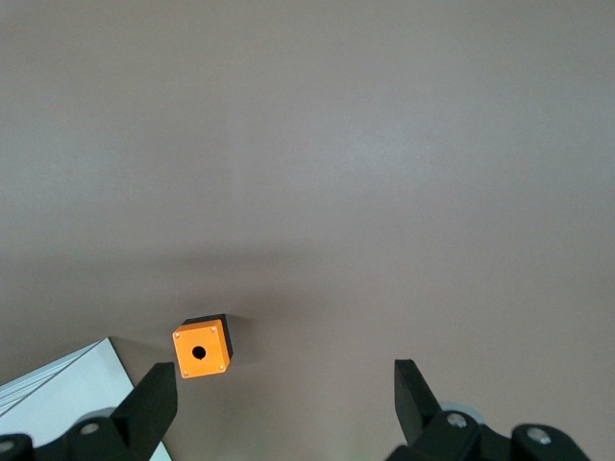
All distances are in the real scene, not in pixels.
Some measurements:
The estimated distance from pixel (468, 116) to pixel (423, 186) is 13.4 cm.
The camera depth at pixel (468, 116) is 60.4 cm.
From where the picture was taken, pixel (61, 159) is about 61.5 cm away.
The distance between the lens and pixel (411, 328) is 64.6 cm.
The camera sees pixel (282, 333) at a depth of 64.8 cm.
